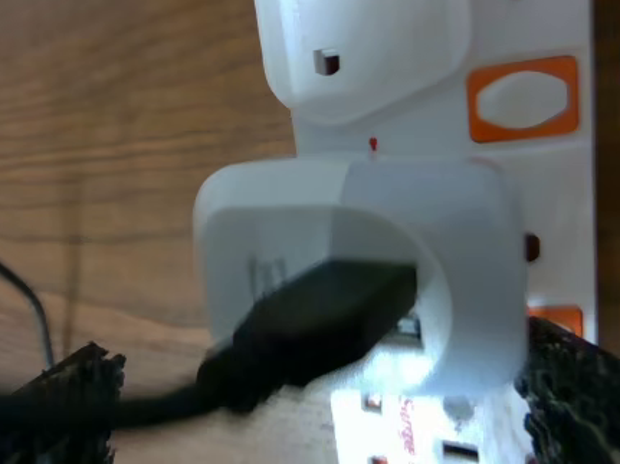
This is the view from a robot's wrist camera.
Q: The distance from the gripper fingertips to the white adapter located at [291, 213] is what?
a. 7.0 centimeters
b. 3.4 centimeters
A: b
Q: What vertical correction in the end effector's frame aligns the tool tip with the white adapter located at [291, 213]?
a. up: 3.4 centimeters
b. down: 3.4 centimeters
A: a
